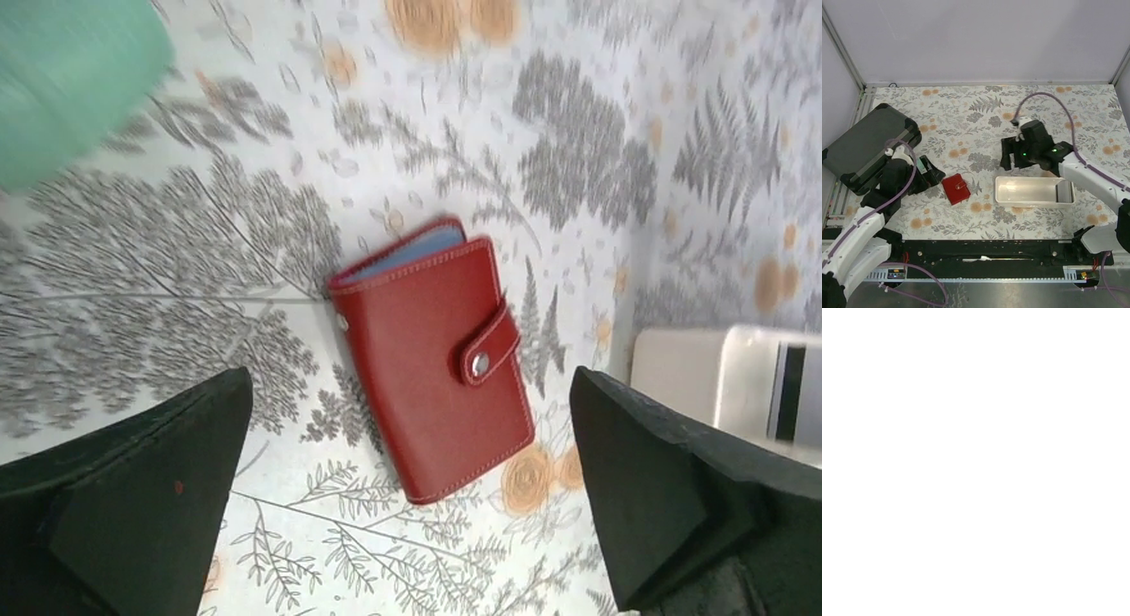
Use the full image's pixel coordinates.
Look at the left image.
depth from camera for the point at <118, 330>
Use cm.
18.4 cm from the camera.
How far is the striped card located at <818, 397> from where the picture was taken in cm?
44.2 cm from the camera.
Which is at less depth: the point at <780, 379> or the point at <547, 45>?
It looks like the point at <547, 45> is nearer.
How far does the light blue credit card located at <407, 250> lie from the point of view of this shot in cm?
It's 23.6 cm away.
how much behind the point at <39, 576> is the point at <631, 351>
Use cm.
27.7 cm more distance.
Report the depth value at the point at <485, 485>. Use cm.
The camera is 28.2 cm from the point at <485, 485>.
